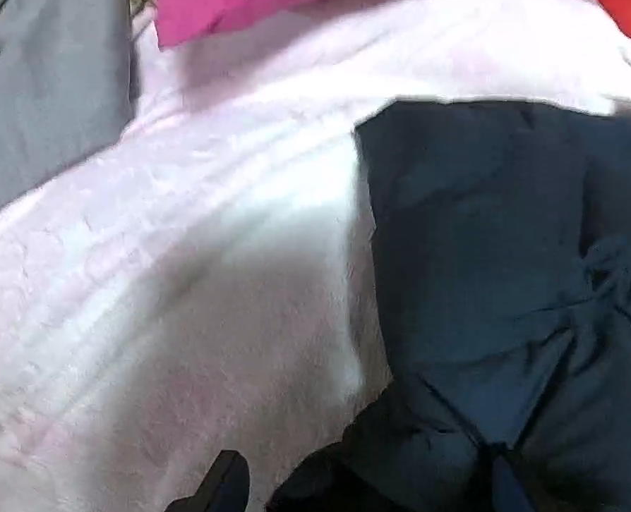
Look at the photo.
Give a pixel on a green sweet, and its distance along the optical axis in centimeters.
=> I can't answer that: there isn't a green sweet in the photo.
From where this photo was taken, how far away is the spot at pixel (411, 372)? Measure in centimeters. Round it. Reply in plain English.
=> The camera sees the spot at pixel (411, 372) at a depth of 12 centimetres.
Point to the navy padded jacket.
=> (613, 313)
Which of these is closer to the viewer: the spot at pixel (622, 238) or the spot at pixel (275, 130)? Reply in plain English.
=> Between the spot at pixel (622, 238) and the spot at pixel (275, 130), the lens is nearest to the spot at pixel (622, 238).
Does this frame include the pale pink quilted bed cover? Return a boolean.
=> True
